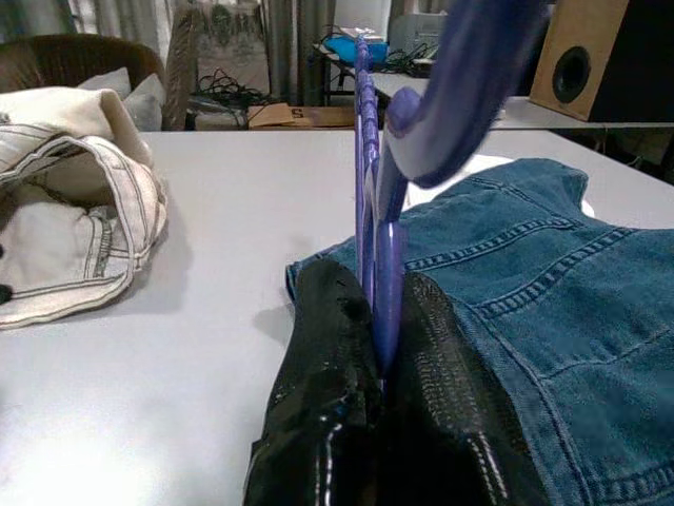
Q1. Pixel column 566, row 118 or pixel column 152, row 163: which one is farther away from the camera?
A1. Pixel column 566, row 118.

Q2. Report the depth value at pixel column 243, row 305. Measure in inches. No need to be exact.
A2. About 12 inches.

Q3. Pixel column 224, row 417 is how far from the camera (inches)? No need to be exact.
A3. About 9 inches.

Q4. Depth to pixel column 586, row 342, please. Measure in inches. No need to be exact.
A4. About 8 inches.

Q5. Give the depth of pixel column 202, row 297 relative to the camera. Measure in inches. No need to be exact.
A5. About 12 inches.

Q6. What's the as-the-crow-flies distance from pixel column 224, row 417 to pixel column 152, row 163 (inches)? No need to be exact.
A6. About 12 inches.

